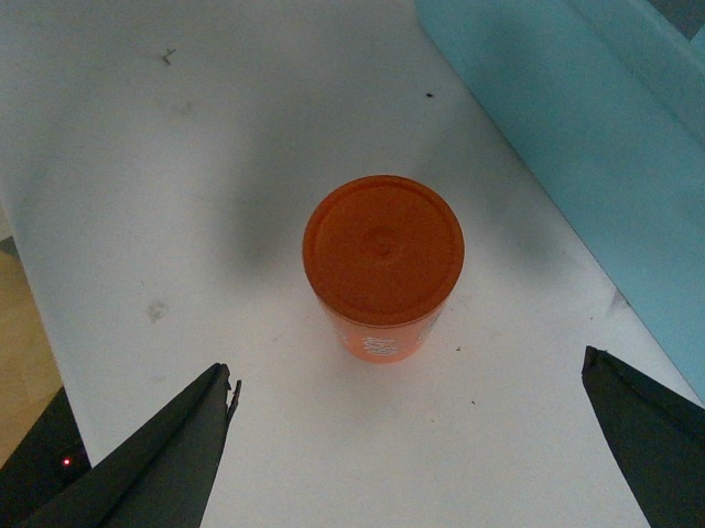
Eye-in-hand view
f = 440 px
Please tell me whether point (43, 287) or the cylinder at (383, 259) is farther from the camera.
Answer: Point (43, 287)
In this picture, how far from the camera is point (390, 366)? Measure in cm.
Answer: 19.0 centimetres
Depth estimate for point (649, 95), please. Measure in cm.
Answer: 12.6 centimetres
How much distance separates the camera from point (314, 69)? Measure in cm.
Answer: 24.4 centimetres
